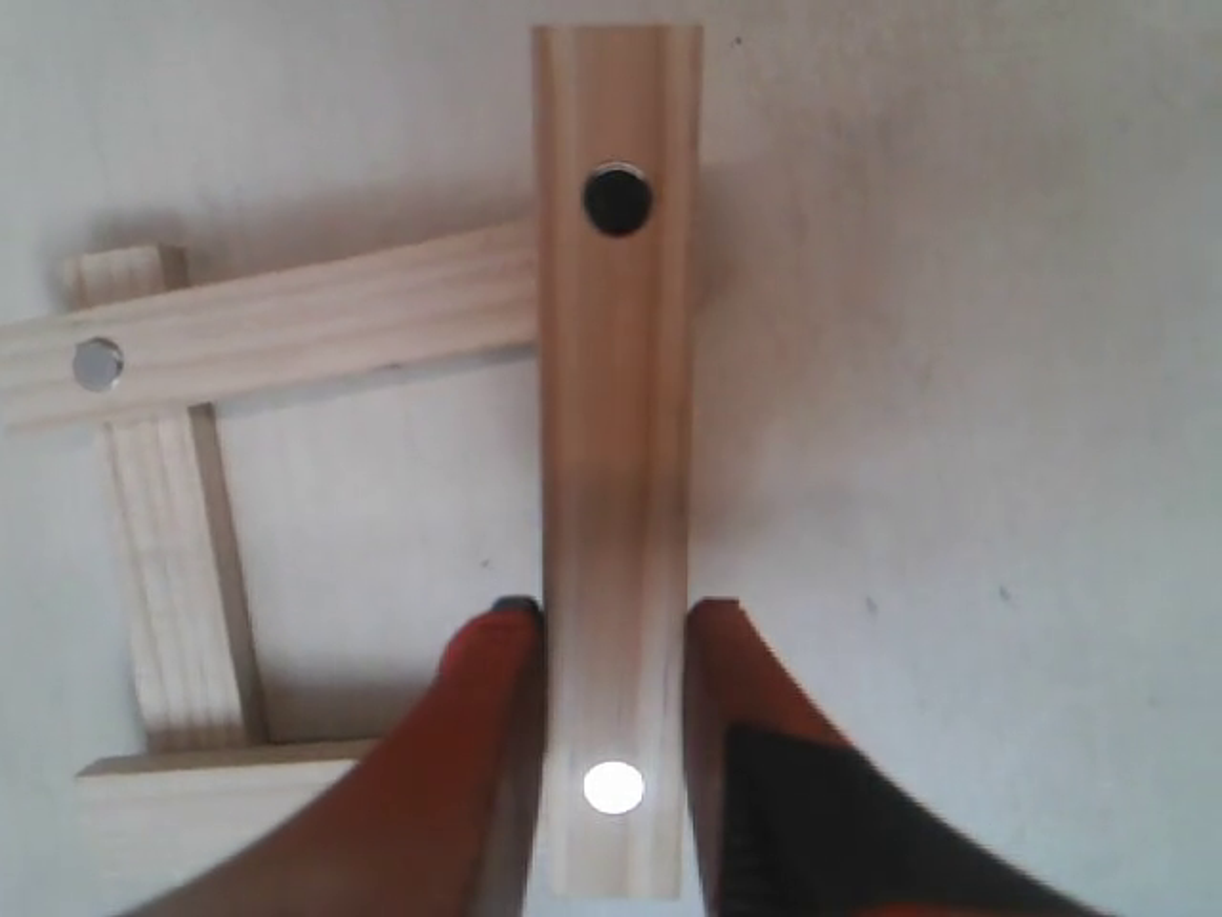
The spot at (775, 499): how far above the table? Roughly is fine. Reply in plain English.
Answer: It's 0 cm up.
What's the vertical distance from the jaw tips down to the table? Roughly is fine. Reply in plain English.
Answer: The drop is 3 cm.
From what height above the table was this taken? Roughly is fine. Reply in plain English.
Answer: It's 14 cm up.
